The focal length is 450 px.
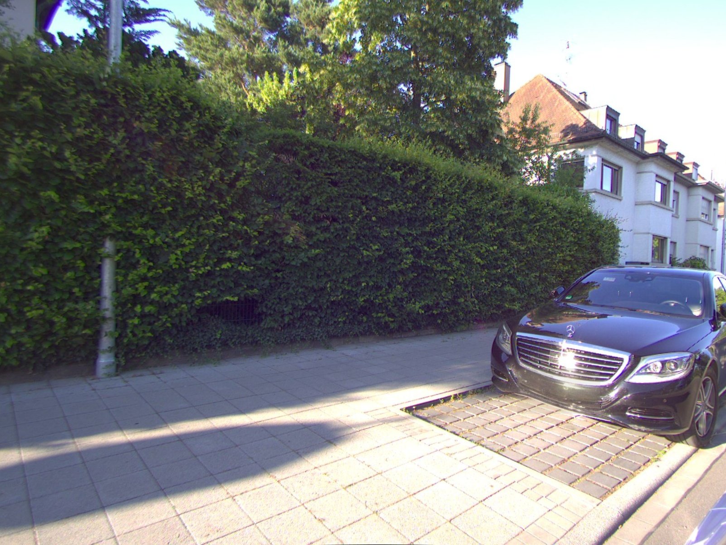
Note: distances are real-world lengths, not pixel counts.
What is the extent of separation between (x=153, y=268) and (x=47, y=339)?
114 centimetres

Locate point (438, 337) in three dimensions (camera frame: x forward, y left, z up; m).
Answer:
(7.69, -1.30, -1.08)

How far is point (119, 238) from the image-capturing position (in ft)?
15.7

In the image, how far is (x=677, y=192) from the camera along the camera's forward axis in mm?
27019

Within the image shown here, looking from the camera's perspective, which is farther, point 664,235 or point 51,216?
point 664,235

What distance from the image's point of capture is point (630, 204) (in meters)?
21.8

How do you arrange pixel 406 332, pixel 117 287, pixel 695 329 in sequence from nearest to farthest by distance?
pixel 695 329 → pixel 117 287 → pixel 406 332

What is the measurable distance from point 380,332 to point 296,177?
286 centimetres

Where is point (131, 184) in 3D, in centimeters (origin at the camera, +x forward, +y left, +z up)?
(480, 242, 89)

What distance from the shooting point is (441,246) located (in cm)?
782

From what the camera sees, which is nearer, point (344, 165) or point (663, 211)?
point (344, 165)

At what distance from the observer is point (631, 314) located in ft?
14.2

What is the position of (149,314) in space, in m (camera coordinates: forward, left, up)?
(5.04, 2.34, -0.44)

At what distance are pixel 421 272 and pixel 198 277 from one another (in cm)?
369

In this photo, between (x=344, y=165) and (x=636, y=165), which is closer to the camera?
(x=344, y=165)

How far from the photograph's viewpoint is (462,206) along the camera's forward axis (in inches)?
294

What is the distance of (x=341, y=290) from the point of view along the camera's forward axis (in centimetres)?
664

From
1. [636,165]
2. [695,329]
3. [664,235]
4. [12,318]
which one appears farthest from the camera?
[664,235]

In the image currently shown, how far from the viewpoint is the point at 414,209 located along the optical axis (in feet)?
23.5

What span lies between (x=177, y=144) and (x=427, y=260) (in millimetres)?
4144

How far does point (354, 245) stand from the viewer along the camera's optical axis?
6.66 m

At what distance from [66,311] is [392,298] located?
4318 mm

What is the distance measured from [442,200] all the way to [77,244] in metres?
5.30
